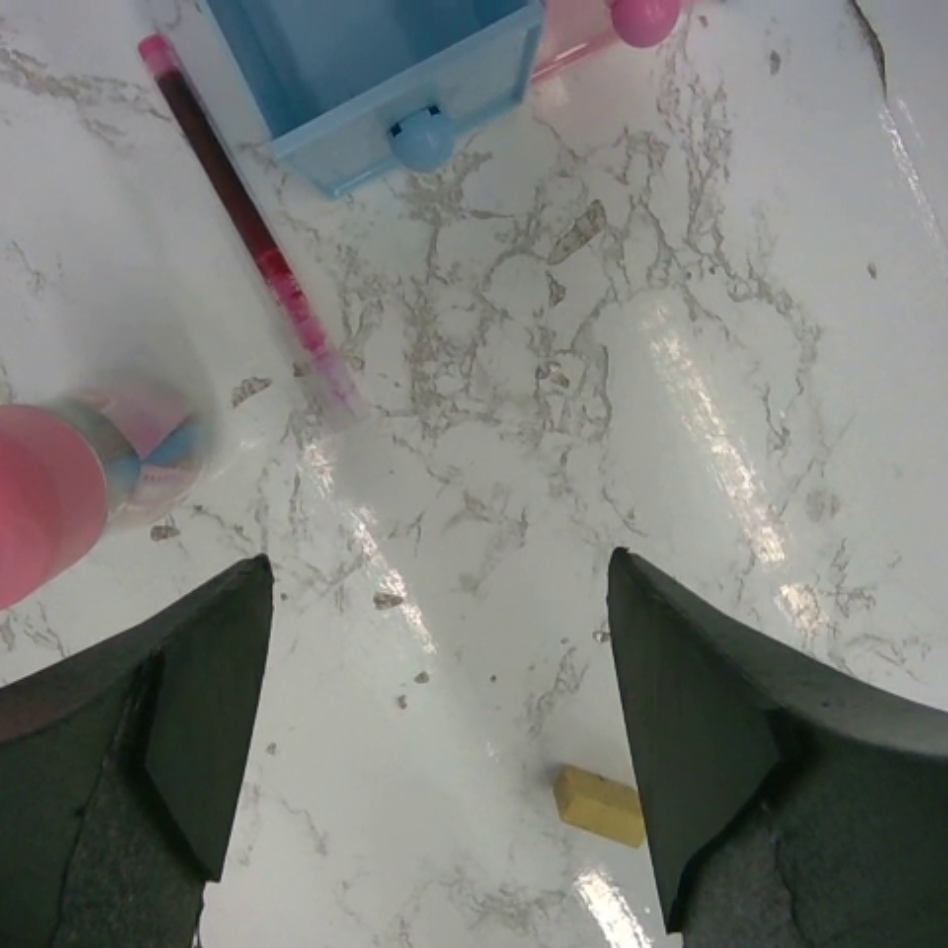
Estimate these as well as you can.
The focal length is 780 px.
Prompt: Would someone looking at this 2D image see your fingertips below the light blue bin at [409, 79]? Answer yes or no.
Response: yes

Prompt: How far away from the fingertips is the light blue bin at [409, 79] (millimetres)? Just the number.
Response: 120

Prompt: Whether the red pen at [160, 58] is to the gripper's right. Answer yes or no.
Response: no

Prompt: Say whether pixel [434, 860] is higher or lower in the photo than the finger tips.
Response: lower

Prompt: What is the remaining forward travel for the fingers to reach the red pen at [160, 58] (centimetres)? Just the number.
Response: 18.1

